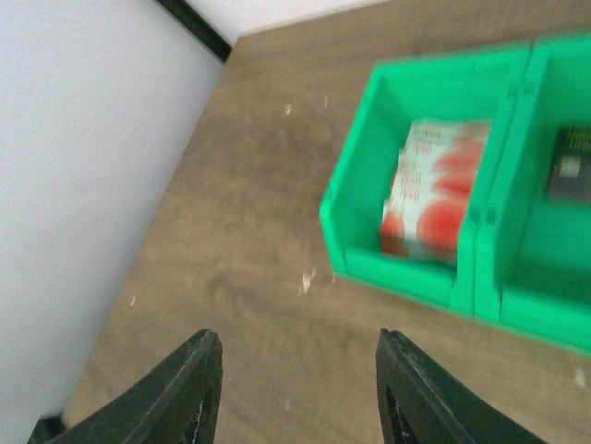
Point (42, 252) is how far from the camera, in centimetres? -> 55.6 centimetres
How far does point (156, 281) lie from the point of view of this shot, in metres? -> 0.534 metres
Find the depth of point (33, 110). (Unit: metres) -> 0.515 metres
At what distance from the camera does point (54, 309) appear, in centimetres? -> 58.2 centimetres
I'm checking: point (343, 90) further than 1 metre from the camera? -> no
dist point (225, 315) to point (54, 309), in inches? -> 13.8 inches
